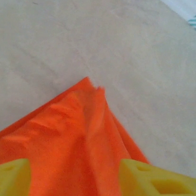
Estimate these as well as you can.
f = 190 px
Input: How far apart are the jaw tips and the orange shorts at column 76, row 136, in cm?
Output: 15.4
